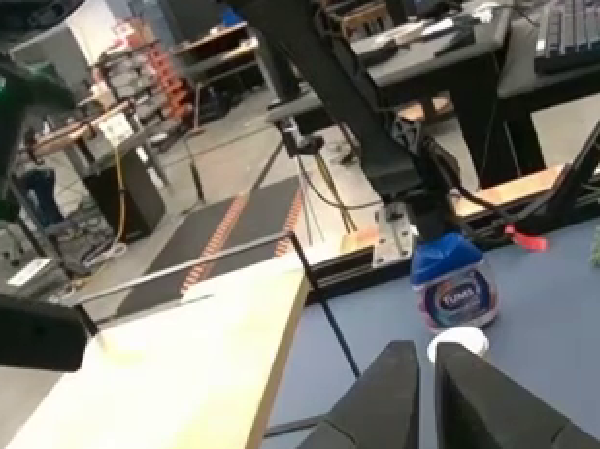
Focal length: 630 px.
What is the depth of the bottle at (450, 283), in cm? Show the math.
Physical size ~ 7.1 cm
Endpoints: (416, 294), (491, 271)
Size in the image = sqrt((491 - 416)**2 + (294 - 271)**2) = 78 px
Depth = focal length * physical size / size in the image = 630 * 7.1 / 78 = 57.3 cm
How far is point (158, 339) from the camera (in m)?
0.481
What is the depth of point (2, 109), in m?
0.300
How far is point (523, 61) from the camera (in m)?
1.150
